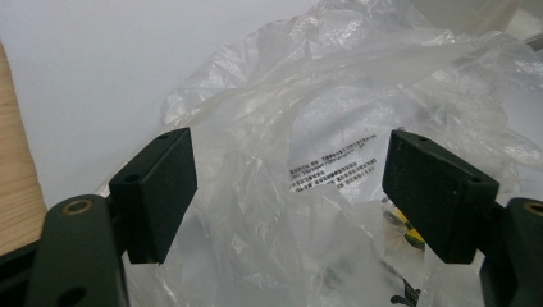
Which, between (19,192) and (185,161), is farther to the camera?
(19,192)

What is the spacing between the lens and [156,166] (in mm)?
79

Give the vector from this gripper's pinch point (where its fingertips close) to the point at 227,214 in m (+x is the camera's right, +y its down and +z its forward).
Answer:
(-0.038, 0.037, 0.068)

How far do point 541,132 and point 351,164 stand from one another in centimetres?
24.8

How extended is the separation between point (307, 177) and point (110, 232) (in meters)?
0.17

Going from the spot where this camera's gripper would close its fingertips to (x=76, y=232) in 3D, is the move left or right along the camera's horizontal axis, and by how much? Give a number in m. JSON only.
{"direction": "left", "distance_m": 0.052}

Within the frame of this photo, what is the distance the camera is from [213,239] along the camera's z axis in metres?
0.18

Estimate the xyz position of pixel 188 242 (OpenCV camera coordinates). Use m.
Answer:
(-0.052, 0.055, 0.173)

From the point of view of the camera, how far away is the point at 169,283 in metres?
0.16

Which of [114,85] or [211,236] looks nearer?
[211,236]

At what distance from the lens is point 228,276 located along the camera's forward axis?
166 millimetres

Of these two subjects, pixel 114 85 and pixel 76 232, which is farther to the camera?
pixel 114 85

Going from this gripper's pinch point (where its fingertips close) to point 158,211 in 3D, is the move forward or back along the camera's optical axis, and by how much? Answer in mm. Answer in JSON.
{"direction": "back", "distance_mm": 33}

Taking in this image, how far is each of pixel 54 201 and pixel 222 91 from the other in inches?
5.32

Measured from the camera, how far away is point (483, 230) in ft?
0.25

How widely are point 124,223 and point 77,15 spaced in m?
0.29

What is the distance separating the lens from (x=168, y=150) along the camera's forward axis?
0.09m

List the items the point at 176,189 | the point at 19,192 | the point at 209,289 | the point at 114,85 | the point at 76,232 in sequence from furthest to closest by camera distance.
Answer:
the point at 114,85
the point at 19,192
the point at 209,289
the point at 176,189
the point at 76,232

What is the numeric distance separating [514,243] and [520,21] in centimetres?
59.2

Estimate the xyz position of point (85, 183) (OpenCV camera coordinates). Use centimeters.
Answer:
(-12.2, 2.0, 18.0)

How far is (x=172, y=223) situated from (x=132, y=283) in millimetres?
95

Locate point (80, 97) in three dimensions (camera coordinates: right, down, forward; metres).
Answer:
(-0.150, -0.044, 0.217)

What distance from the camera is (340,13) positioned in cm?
22.7

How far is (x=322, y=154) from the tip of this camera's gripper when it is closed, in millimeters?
119

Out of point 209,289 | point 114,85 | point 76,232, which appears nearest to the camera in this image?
point 76,232

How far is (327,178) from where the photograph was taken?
21.5 centimetres

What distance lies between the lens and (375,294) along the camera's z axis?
17.4cm
